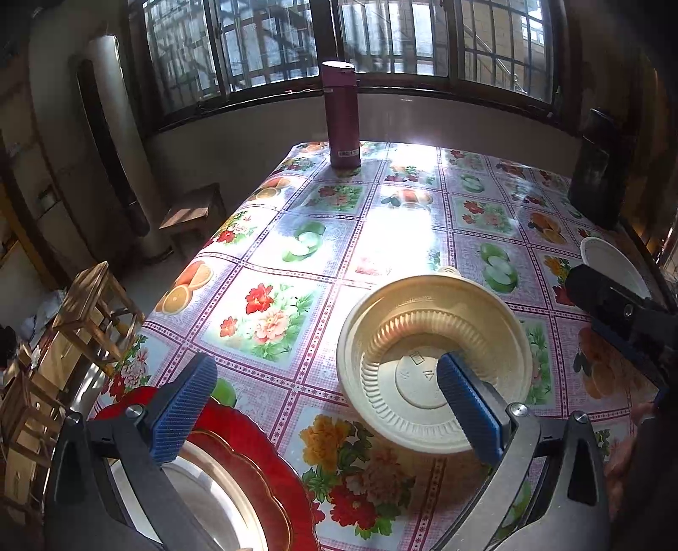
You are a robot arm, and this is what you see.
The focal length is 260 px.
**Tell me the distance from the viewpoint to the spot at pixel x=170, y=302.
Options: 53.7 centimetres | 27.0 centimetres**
27.0 centimetres

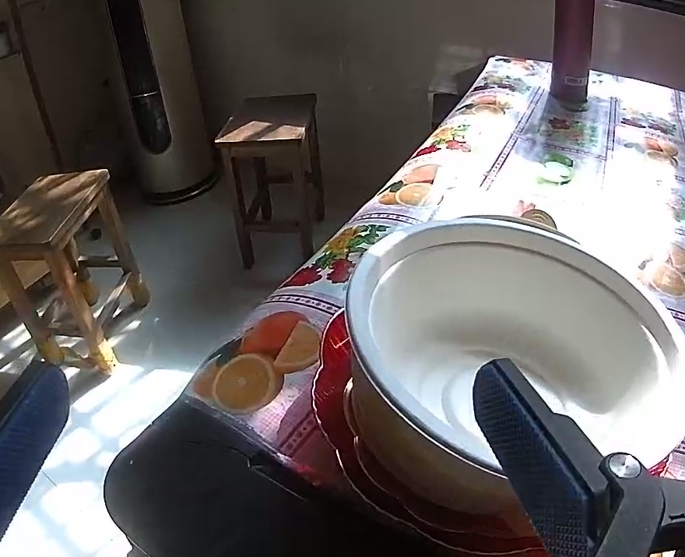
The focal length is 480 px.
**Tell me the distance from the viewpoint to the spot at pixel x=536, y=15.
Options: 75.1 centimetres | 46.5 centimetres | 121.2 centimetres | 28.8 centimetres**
121.2 centimetres

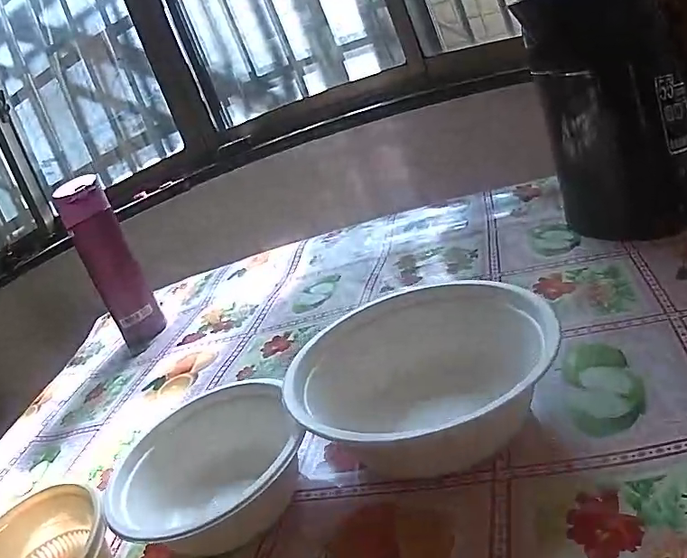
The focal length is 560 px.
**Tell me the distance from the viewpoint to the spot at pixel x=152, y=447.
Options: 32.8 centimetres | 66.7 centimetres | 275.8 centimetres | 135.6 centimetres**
32.8 centimetres

